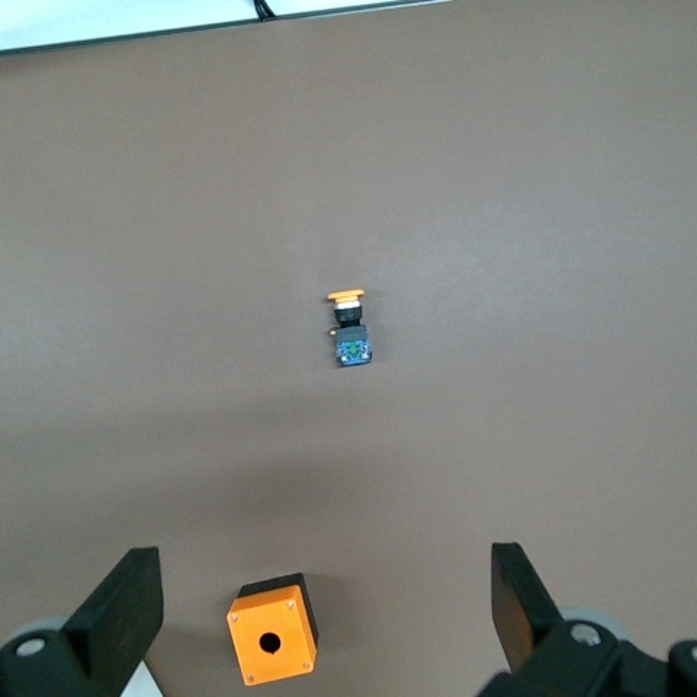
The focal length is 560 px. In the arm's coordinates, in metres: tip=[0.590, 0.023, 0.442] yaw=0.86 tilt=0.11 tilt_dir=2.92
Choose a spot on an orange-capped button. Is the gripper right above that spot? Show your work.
Orange-capped button: at (349, 327)
Spot straight below the gripper: (370, 396)
Offset right in the picture: about -0.021 m
Offset up in the picture: about 0.075 m
Picture right, in the arm's axes = (cos(yaw), sin(yaw)) = (cos(0.86), sin(0.86)) = (0.652, 0.758)
Picture up, in the arm's axes = (-sin(yaw), cos(yaw)) = (-0.758, 0.652)
Move = offset right * picture right + offset up * picture up = -0.021 * (0.652, 0.758) + 0.075 * (-0.758, 0.652) = (-0.071, 0.033) m
New position = tip + move = (0.590, 0.023) + (-0.071, 0.033) = (0.519, 0.056) m
Distance to move = sqrt((-0.071)^2 + 0.033^2) = 0.078 m
Lined up (within 0.02 m)? 0.078 >= 0.02, so no
